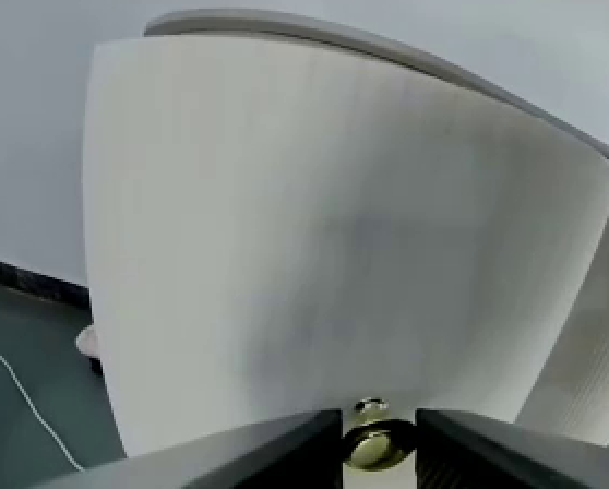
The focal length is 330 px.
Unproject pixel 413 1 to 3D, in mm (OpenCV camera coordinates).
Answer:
(245, -624, 692)

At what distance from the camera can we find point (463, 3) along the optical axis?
0.68 meters

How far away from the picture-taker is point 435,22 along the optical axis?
70.2 centimetres

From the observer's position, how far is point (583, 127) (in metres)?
0.71

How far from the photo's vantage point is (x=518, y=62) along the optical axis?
0.70 meters

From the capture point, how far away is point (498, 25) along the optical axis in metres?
0.68

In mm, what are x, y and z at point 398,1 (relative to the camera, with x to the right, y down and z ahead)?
(206, -620, 698)

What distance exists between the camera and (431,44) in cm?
72.0

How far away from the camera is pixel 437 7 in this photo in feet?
2.26

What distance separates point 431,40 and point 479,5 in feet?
0.57

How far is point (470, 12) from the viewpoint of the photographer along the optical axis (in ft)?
2.23

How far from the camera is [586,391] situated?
0.51 meters

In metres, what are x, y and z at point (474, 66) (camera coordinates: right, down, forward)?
(0.422, -0.475, 0.719)
